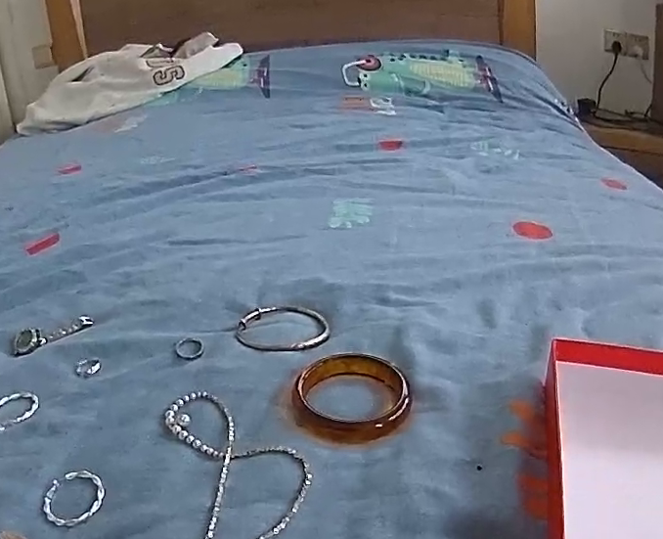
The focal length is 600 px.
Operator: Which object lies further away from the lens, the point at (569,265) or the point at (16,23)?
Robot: The point at (16,23).
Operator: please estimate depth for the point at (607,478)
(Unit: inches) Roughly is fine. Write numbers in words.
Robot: Twelve inches.
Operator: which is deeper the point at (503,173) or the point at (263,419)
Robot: The point at (503,173).
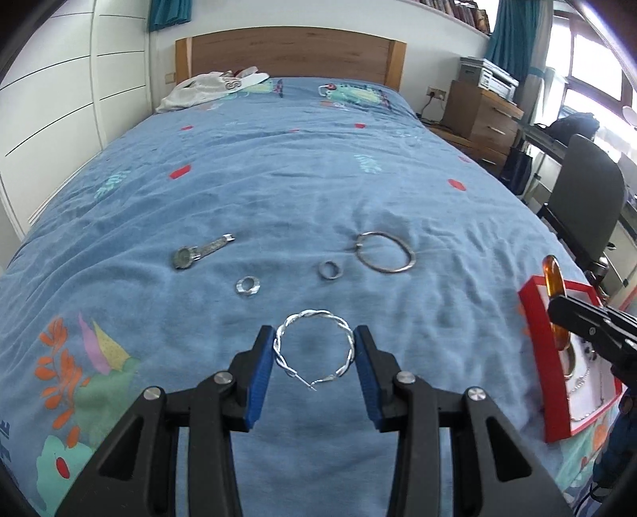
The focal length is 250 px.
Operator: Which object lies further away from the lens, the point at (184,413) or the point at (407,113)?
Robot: The point at (407,113).
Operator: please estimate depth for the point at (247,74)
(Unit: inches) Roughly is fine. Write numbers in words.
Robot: Thirty-eight inches.
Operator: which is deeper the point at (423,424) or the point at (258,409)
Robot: The point at (258,409).
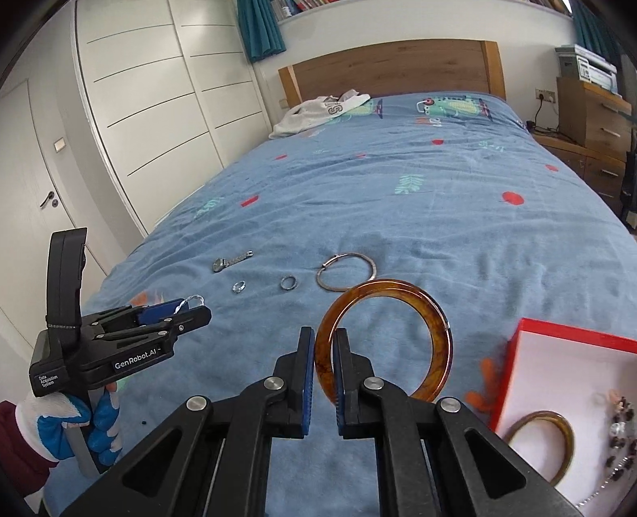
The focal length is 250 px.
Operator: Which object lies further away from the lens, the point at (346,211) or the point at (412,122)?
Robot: The point at (412,122).
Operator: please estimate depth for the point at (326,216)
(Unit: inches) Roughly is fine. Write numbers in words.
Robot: Sixteen inches.
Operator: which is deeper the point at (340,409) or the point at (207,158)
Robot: The point at (207,158).
